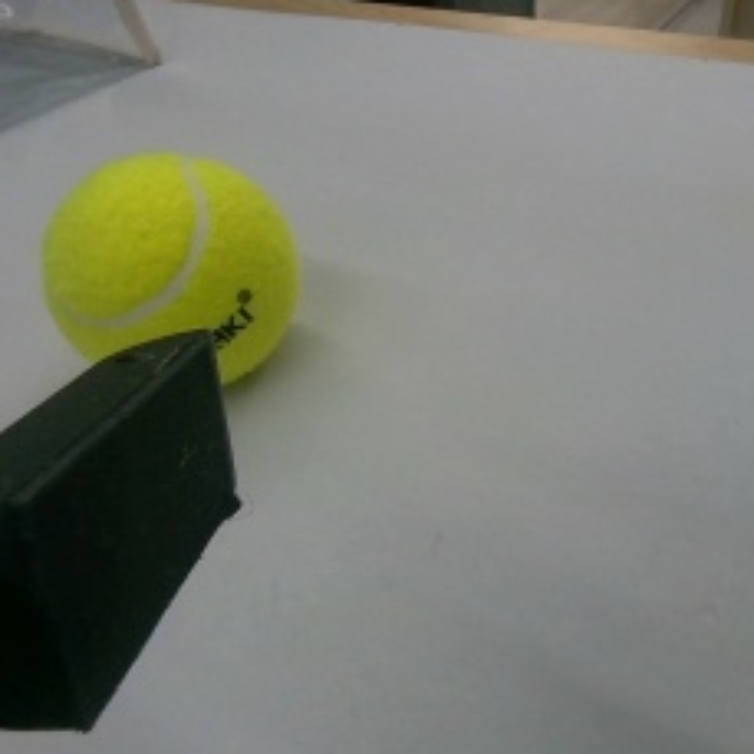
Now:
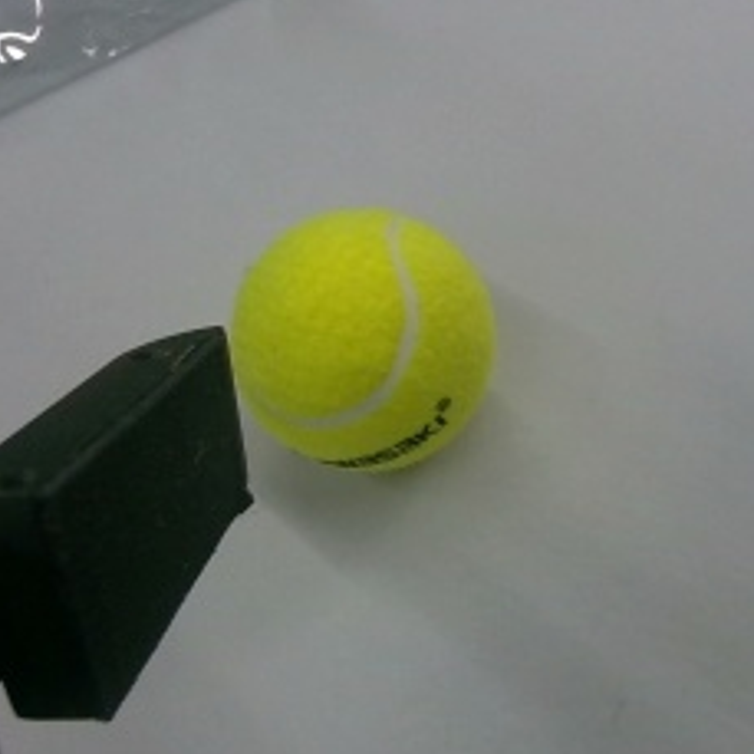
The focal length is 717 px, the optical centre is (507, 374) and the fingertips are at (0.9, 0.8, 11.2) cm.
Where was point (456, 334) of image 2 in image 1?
[247, 232]
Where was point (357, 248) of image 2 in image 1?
[150, 167]
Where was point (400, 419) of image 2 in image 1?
[201, 307]
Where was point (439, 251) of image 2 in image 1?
[229, 174]
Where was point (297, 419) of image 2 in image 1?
[104, 321]
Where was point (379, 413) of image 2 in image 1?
[180, 300]
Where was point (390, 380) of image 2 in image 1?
[186, 267]
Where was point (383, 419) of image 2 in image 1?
[185, 306]
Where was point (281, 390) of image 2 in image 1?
[85, 290]
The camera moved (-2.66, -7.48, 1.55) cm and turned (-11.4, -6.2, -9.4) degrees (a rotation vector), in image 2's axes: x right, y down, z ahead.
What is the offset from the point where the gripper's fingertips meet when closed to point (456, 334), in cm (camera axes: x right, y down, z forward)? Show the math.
Same point in image 1: (247, 232)
Lens distortion: small
Without the rotation = (247, 232) rotated by (11.4, 6.2, 9.4) degrees = (357, 46)
Parallax in y = 46 − 334 = -288 px
Pixels from centre = 46 − 374 = -328 px
Depth = (focal length × move down − pixels from centre × move ahead) ÷ parallax = (717 × (-7.48) − (-328) × 1.55) ÷ (-288) = (-5363.16 − (-508.4)) ÷ (-288) = -4854.76 ÷ (-288) = 16.9 cm
Right of the camera = (x − centre x) × depth ÷ focal length = (456 − 507) × 16.9 ÷ 717 = -1.2 cm
Down from the camera = (y − centre y) × depth ÷ focal length = (334 − 374) × 16.9 ÷ 717 = -0.9 cm
From the fingertips = (right, down, depth) − fingertips = (-1.2, -0.9, 16.9) − (0.9, 0.8, 11.2) = (-2.1, -1.7, 5.7) cm
Between the fingers? no
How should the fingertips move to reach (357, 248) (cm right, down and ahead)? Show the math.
Same point in image 1: (150, 167)
Lens distortion: small
Without the rotation = (150, 167) rotated by (11.4, 6.2, 9.4) degrees = (267, -39)
Parallax in y = -39 − 248 = -287 px
Pixels from centre = -39 − 374 = -413 px
Depth = (focal length × move down − pixels from centre × move ahead) ÷ parallax = (717 × (-7.48) − (-413) × 1.55) ÷ (-287) = (-5363.16 − (-640.15)) ÷ (-287) = -4723.01 ÷ (-287) = 16.5 cm
Right of the camera = (x − centre x) × depth ÷ focal length = (357 − 507) × 16.5 ÷ 717 = -3.5 cm
Down from the camera = (y − centre y) × depth ÷ focal length = (248 − 374) × 16.5 ÷ 717 = -2.9 cm
From the fingertips = (right, down, depth) − fingertips = (-3.5, -2.9, 16.5) − (0.9, 0.8, 11.2) = (-4.4, -3.7, 5.3) cm
Between the fingers? no
